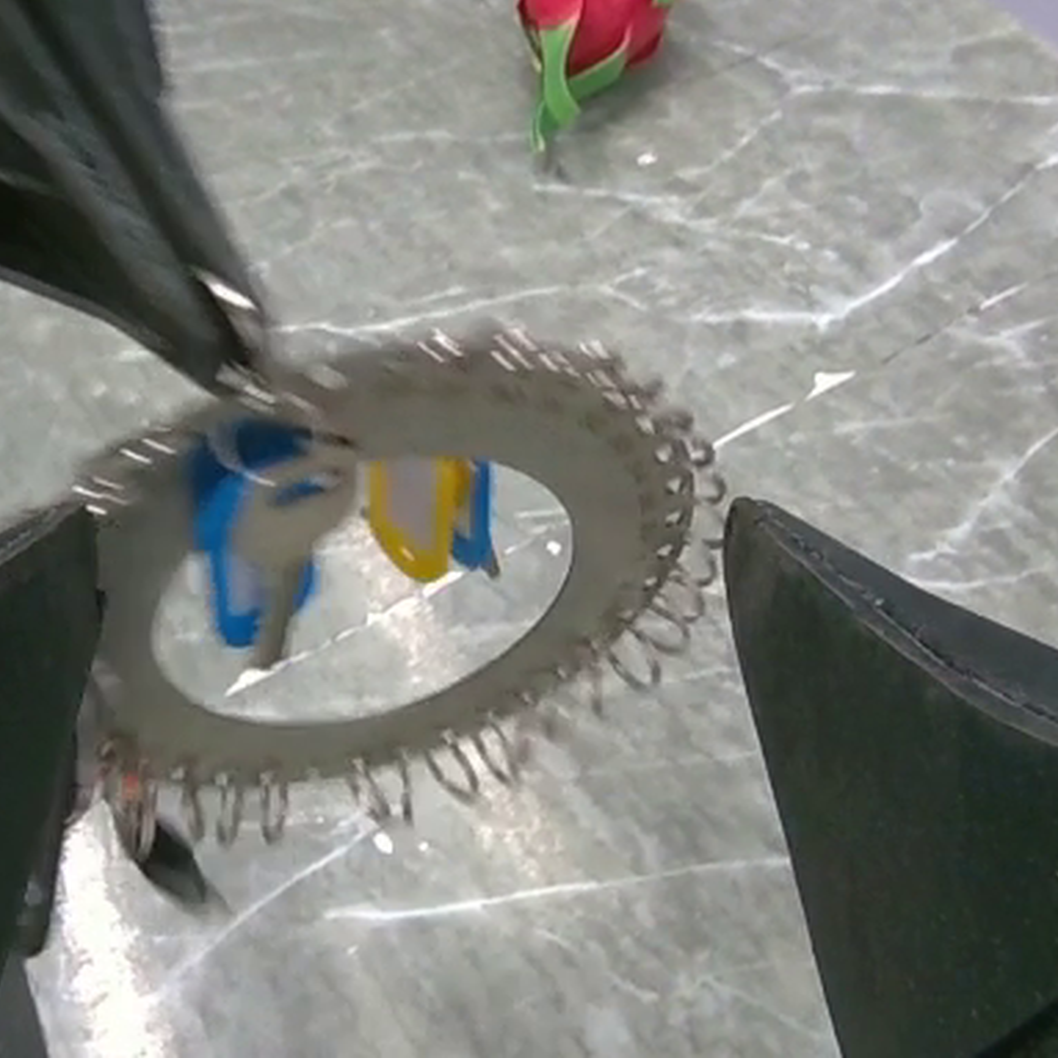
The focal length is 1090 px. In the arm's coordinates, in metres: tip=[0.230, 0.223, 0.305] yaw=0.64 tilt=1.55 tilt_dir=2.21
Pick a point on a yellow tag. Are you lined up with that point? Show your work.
Yellow tag: at (415, 493)
Where the gripper would land if it went straight down: (485, 964)
Error right in the picture ≈ -0.003 m
Error up in the picture ≈ 0.028 m
Picture right, in the arm's axes = (cos(yaw), sin(yaw)) = (cos(0.64), sin(0.64)) = (0.802, 0.597)
Picture up, in the arm's axes = (-sin(yaw), cos(yaw)) = (-0.597, 0.802)
Move = error right * picture right + error up * picture up = -0.003 * (0.802, 0.597) + 0.028 * (-0.597, 0.802) = (-0.019, 0.021) m
Goal = tip + move = (0.230, 0.223) + (-0.019, 0.021) = (0.211, 0.244) m
Length of the move = sqrt((-0.019)^2 + 0.021^2) = 0.028 m
Lined up (within 0.02 m)? 0.028 >= 0.02, so no
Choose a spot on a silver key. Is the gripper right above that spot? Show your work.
Silver key: at (280, 526)
Where the gripper would land if it went straight down: (485, 964)
Error right in the picture ≈ -0.024 m
Error up in the picture ≈ 0.018 m
Picture right, in the arm's axes = (cos(yaw), sin(yaw)) = (cos(0.64), sin(0.64)) = (0.802, 0.597)
Picture up, in the arm's axes = (-sin(yaw), cos(yaw)) = (-0.597, 0.802)
Move = error right * picture right + error up * picture up = -0.024 * (0.802, 0.597) + 0.018 * (-0.597, 0.802) = (-0.030, 0.000) m
Goal = tip + move = (0.230, 0.223) + (-0.030, 0.000) = (0.200, 0.223) m
Length of the move = sqrt((-0.030)^2 + 0.000^2) = 0.030 m
Lined up (within 0.02 m)? 0.030 >= 0.02, so no
